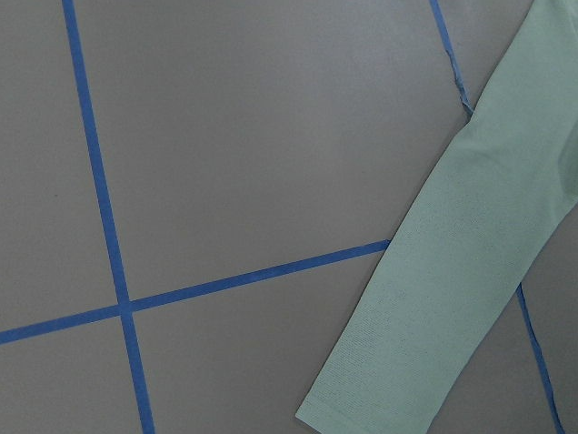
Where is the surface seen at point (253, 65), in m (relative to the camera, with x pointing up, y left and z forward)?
(0.157, 0.037, 0.439)

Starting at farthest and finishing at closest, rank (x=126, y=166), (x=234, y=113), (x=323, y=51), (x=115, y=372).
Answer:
(x=323, y=51) → (x=234, y=113) → (x=126, y=166) → (x=115, y=372)

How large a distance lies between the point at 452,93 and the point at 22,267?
472mm

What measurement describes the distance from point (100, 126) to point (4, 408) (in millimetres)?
255

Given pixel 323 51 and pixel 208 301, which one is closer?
pixel 208 301

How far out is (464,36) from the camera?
501 mm

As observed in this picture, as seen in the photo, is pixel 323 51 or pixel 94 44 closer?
pixel 94 44

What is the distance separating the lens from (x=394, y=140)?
1.506 feet

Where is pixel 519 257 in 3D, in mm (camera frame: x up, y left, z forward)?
(-44, -254, 464)

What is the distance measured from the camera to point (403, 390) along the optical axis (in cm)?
41.4

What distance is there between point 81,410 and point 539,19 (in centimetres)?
66.2

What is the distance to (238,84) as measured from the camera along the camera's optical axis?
1.418ft

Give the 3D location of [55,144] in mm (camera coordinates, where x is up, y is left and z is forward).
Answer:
(66, 213, 386)

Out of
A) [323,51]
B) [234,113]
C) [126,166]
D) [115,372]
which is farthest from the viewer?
[323,51]

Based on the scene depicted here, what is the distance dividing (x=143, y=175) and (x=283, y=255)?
15.3cm

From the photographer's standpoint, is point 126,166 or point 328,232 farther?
point 328,232

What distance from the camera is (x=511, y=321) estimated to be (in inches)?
17.74

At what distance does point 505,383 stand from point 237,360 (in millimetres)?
281

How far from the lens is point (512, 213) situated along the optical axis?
0.47 m

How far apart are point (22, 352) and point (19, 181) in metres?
0.15

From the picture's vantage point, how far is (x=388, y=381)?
0.41 metres

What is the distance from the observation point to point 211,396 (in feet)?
1.24

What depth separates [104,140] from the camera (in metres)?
0.40
